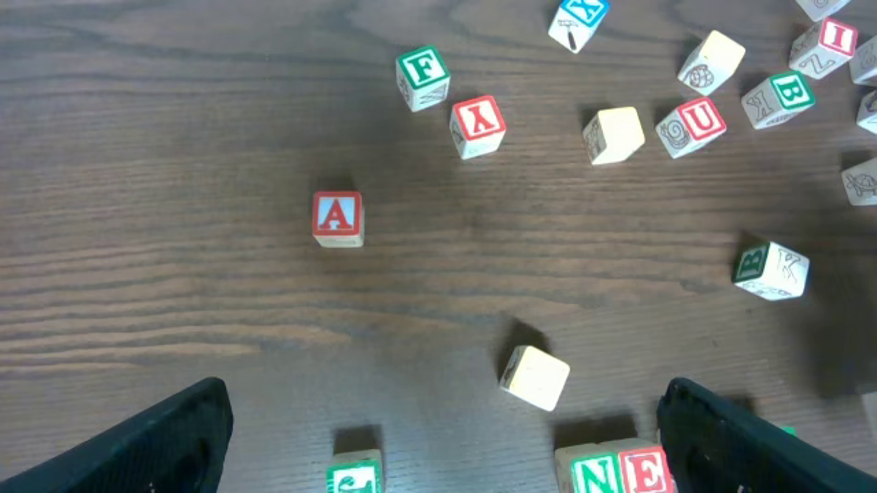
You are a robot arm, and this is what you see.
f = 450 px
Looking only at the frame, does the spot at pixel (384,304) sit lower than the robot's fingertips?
No.

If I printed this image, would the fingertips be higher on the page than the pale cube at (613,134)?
No.

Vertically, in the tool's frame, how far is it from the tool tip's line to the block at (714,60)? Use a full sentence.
In the wrist view, the vertical jog that puts the tool tip in line with the block at (714,60) is 5.1 cm up.

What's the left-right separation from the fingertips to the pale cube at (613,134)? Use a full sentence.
Seen from the wrist camera, the pale cube at (613,134) is offset from the fingertips by 12.3 cm right.

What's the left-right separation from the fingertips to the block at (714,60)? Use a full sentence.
Relative to the jaws, the side-to-side position of the block at (714,60) is 21.1 cm right.

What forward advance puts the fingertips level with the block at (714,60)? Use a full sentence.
Along the gripper's pointing direction, the block at (714,60) lies ahead of the fingertips by 29.9 cm.

